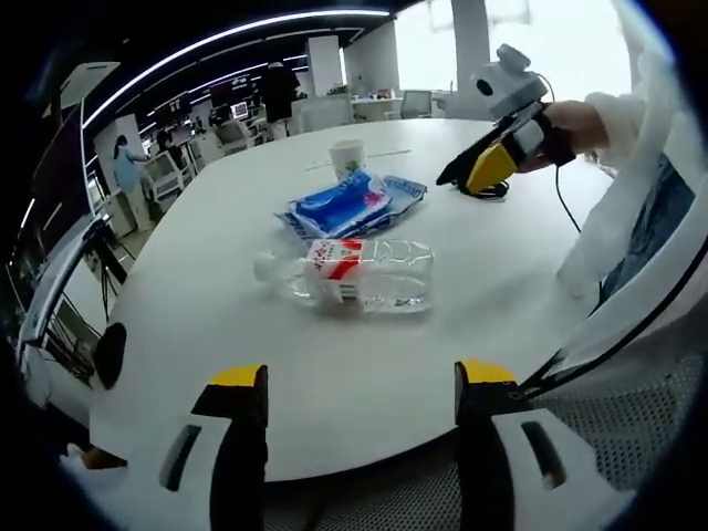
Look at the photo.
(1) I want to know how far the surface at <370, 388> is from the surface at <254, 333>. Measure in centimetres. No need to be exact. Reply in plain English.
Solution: The real-world distance between the surface at <370, 388> and the surface at <254, 333> is approximately 12 centimetres.
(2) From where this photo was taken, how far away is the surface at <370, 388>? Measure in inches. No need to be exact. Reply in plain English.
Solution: The surface at <370, 388> lies at roughly 6 inches from the camera.
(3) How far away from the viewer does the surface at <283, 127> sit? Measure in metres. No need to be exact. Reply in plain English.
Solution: From the lens, the surface at <283, 127> is about 2.21 metres away.
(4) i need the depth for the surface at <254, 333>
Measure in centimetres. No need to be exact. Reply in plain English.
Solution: Along the camera's viewing axis, the surface at <254, 333> is 21 centimetres out.
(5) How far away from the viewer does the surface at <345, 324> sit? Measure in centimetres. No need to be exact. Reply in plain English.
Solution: The range from the camera to the surface at <345, 324> is 21 centimetres.
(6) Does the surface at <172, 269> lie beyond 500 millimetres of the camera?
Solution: No
